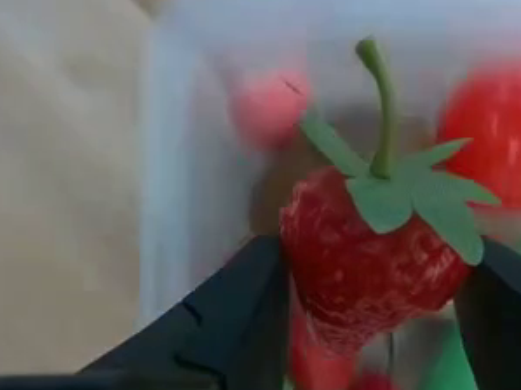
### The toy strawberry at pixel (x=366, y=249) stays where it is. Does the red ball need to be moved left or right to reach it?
left

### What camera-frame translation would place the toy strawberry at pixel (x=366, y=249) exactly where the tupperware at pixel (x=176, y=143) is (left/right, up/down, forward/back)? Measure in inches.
left by 2.6 inches, up by 0.8 inches and forward by 5.1 inches

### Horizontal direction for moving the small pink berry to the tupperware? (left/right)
left

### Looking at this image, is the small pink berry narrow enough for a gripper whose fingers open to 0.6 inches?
no

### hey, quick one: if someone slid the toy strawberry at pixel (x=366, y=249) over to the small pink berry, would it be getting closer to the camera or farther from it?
farther

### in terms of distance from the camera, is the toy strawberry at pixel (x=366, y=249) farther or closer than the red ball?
closer

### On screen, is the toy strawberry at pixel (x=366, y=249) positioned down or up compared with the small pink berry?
down

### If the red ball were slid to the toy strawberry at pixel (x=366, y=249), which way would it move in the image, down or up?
down

